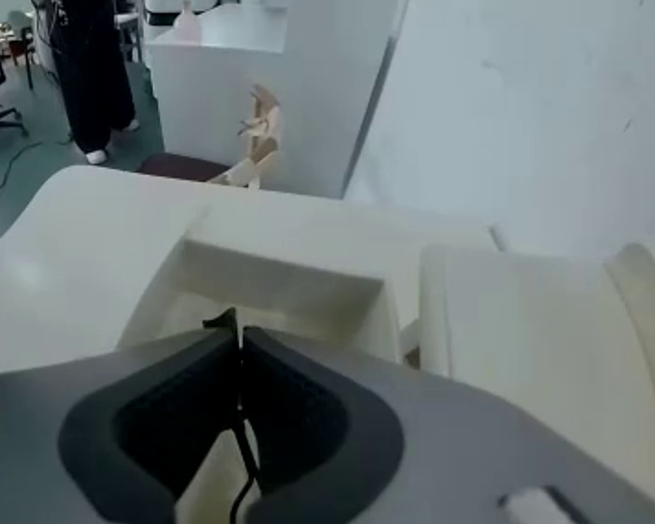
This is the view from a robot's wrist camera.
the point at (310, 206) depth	0.255 m
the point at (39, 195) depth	0.170 m
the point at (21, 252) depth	0.141 m
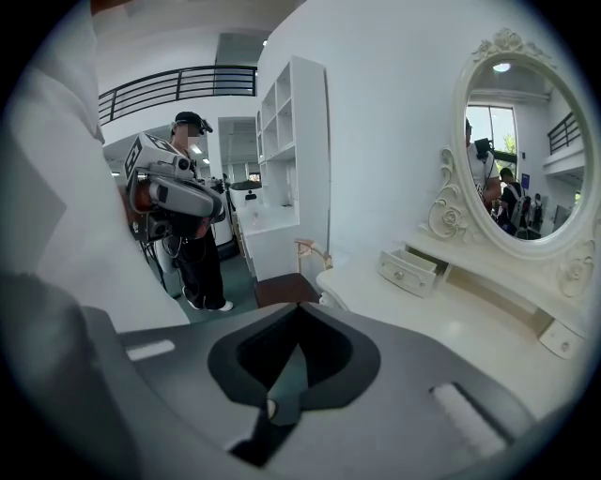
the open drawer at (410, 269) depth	0.348 m
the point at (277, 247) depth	0.965 m
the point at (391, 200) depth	0.629 m
